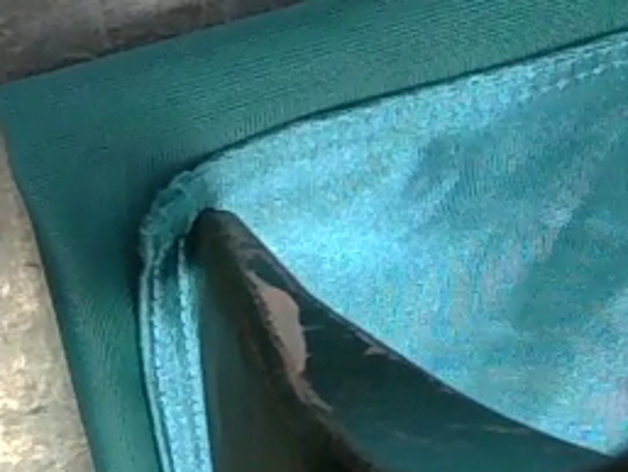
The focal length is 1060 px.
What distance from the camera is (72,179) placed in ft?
0.457

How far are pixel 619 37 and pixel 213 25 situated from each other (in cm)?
6.2

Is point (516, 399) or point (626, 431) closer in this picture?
point (516, 399)

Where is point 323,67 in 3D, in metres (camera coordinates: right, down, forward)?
(0.001, -0.023, 0.145)

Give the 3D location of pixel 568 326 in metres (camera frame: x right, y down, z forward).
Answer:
(0.044, 0.016, 0.206)

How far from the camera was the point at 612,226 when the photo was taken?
19.1cm

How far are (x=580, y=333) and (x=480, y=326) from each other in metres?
0.023

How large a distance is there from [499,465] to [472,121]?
9.8 cm

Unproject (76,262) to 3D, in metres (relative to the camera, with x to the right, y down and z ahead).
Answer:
(-0.034, 0.004, 0.148)

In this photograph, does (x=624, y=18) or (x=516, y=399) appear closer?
(x=624, y=18)

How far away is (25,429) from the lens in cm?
17.6

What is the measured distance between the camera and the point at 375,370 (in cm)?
9.5

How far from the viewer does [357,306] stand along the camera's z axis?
0.180m

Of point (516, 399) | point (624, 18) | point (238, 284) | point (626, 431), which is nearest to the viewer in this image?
point (238, 284)

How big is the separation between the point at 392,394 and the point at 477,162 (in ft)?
0.280

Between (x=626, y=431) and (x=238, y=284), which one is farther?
(x=626, y=431)

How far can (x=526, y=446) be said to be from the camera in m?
0.078

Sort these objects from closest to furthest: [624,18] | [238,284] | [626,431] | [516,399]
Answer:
1. [238,284]
2. [624,18]
3. [516,399]
4. [626,431]

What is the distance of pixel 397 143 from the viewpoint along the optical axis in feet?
0.521

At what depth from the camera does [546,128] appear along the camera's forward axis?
17.0 centimetres

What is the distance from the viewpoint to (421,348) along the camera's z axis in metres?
0.194
